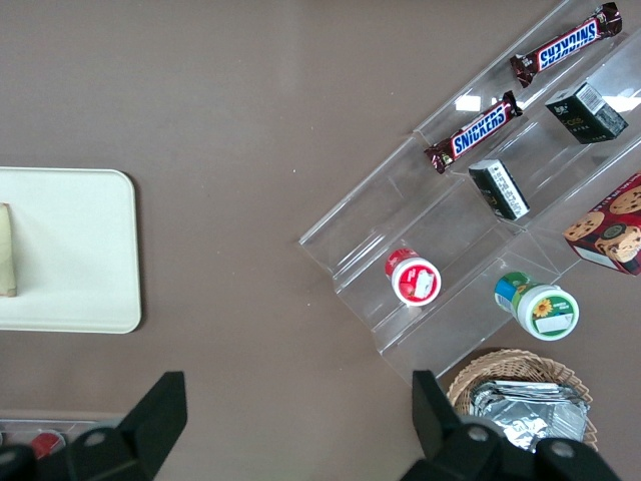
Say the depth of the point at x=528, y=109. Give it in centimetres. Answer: 56.0cm.
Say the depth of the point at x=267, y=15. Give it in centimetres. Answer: 55.8cm.
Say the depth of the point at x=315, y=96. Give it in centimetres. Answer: 57.3cm.
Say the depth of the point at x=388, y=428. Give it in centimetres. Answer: 66.2cm.
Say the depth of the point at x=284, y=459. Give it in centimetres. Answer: 67.7cm.
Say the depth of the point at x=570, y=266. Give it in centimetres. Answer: 49.0cm.
